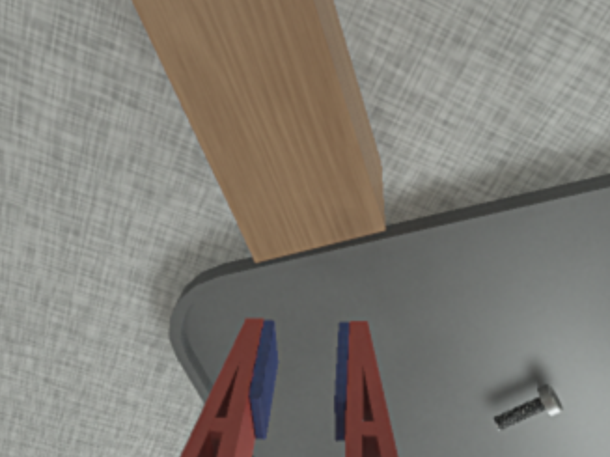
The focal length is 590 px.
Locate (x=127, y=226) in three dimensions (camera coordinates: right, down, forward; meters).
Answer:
(-0.076, 0.000, 0.263)

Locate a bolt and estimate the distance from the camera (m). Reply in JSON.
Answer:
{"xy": [530, 407], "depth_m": 0.282}

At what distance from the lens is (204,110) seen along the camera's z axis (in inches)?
6.97

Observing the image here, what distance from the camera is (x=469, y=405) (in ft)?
0.98

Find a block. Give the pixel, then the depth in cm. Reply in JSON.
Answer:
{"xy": [258, 71], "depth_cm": 17.0}

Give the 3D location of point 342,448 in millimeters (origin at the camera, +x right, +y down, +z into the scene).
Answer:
(21, 123, 322)

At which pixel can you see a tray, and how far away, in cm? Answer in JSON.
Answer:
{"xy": [519, 310], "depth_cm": 26.4}

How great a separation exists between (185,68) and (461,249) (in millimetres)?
138

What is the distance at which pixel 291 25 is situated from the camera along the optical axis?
163 millimetres

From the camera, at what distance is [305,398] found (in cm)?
30.3

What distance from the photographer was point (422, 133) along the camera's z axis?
0.753 ft

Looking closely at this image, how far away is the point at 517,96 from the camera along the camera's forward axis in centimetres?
21.9

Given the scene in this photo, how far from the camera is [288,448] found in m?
0.33

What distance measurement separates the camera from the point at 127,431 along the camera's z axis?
33.2 centimetres
